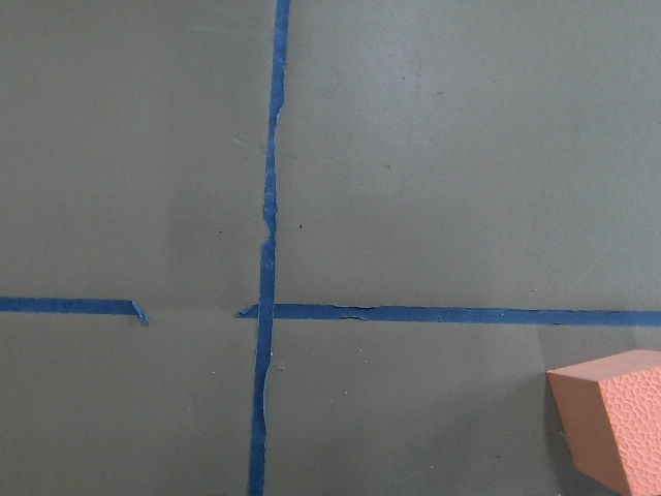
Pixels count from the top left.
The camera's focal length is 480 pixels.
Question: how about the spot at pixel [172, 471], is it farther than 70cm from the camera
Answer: no

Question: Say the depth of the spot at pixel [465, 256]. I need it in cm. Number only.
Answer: 31.9

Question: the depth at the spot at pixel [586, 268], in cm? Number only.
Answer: 31.6

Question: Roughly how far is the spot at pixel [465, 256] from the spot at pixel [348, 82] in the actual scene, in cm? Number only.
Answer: 14.7

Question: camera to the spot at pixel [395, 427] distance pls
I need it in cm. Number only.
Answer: 30.3

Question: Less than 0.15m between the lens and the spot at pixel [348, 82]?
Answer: no

